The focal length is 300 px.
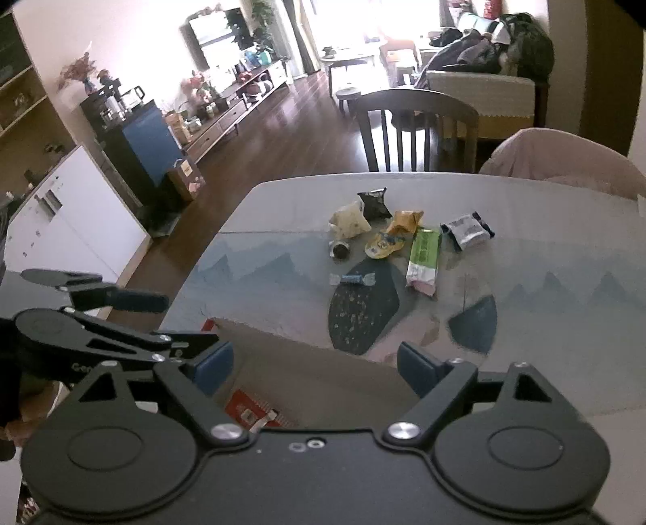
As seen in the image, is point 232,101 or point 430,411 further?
point 232,101

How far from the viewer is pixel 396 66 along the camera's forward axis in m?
3.099

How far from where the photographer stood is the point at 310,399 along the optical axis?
36.6 centimetres

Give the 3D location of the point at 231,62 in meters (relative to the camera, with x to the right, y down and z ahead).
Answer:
(-1.100, -2.737, 3.059)

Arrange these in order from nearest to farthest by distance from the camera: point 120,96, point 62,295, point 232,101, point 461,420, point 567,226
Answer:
point 461,420
point 62,295
point 567,226
point 120,96
point 232,101

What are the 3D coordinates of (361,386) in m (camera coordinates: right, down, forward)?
(0.051, 0.129, 0.331)

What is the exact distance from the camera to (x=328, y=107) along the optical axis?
2.959 meters

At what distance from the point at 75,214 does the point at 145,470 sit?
82.27 inches

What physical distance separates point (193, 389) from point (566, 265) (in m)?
0.535

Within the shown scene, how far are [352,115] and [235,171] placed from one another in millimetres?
1272

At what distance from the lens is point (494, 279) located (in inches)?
15.79

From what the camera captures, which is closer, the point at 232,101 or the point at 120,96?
the point at 120,96

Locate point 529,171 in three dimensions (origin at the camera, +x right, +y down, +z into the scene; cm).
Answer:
(57.0, -28.0, 62.5)

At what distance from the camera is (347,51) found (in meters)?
2.845

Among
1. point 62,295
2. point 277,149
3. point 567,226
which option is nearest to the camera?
point 62,295

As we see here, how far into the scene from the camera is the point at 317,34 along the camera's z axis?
351.4 cm

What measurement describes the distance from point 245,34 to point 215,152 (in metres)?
2.011

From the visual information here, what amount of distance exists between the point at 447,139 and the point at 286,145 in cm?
143.2

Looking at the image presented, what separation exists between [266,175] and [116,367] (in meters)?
2.396

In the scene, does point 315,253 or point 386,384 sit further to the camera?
point 315,253

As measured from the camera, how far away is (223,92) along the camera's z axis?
9.401 ft

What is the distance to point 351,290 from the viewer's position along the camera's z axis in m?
0.462

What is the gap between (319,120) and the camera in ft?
9.130
